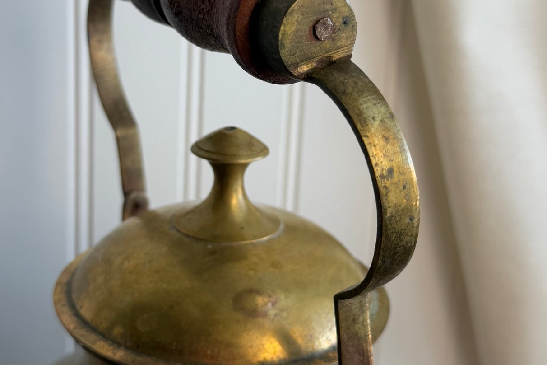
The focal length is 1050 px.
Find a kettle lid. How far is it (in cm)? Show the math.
Location: (214, 284)
Endpoints: (54, 294), (362, 273)
Size in the image = sqrt((362 - 54)^2 + (294 - 273)^2) = 309 px
True size: about 10.3 cm
Depth = focal length * true size / size in the image = 1050 * 10.3 / 309 = 35.0 cm
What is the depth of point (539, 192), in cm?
50.6
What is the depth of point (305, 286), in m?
0.350
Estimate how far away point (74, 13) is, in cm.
49.2
